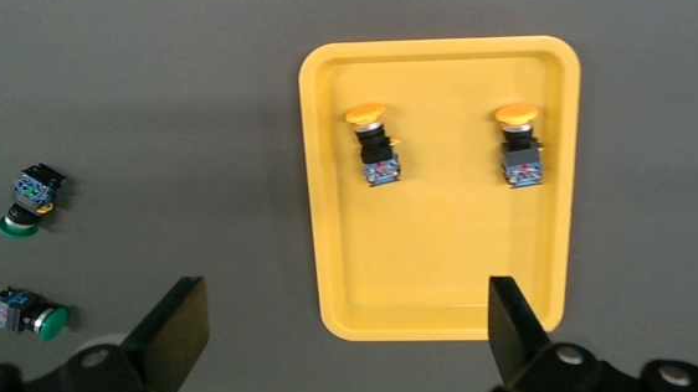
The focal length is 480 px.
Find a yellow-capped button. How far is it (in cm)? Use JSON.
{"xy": [362, 115], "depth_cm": 47.0}
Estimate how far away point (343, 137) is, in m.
0.508
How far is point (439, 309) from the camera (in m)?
0.555
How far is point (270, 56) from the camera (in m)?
0.492
